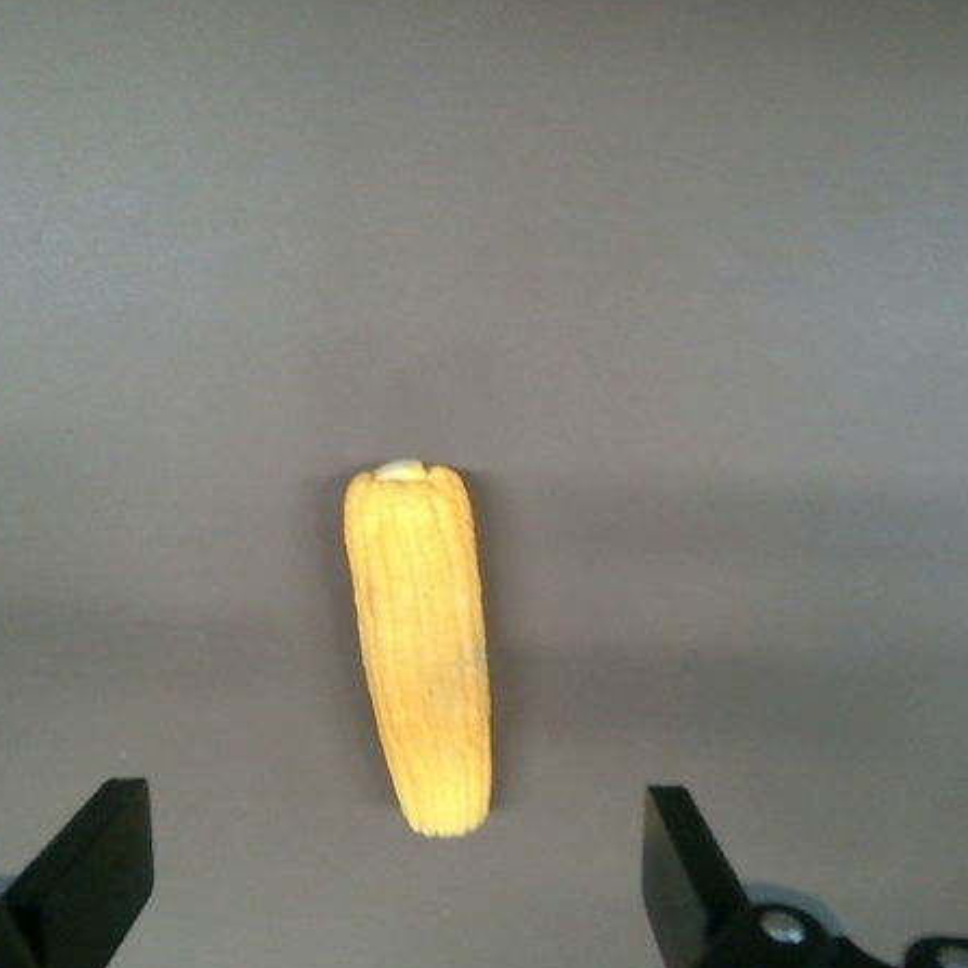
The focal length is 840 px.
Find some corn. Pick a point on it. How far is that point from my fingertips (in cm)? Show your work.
Where the fingertips would meet: at (405, 804), depth ~ 16.4 cm
Corn: at (419, 646), depth ~ 32.1 cm
Forward = object depth - fingertip depth = 32.1 - 16.4 = 15.7 cm
Right of the fingertips ~ -0.5 cm
Down from the fingertips ~ -0.4 cm
Total distance = sqrt(forward**2 + right**2 + down**2) = sqrt(15.7**2 + (-0.5)**2 + (-0.4)**2) = 15.7 cm
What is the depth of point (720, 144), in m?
0.331
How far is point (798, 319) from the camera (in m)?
0.342
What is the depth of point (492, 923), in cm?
39.1
